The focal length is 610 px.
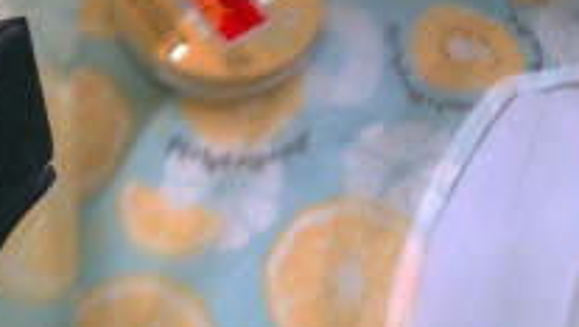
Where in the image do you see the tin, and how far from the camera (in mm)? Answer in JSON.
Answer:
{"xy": [219, 4], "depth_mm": 201}

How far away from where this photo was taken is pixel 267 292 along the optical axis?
19.3 cm

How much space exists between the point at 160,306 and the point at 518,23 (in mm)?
178

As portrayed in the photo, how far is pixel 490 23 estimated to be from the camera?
0.810 ft

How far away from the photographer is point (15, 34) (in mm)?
80

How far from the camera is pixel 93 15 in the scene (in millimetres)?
214

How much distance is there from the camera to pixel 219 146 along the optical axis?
0.680 ft

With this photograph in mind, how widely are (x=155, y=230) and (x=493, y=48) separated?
0.150 m

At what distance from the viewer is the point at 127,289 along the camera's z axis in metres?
0.185

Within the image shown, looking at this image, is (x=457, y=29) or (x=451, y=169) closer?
(x=451, y=169)

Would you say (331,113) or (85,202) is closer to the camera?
(85,202)

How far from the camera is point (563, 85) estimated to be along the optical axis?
0.797 feet

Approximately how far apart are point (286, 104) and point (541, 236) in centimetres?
10.2

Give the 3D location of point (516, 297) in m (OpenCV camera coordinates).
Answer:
(0.076, 0.045, 0.207)

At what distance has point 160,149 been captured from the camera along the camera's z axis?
204 mm

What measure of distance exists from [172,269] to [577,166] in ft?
0.507

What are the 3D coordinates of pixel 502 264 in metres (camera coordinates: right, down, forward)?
(0.073, 0.034, 0.210)
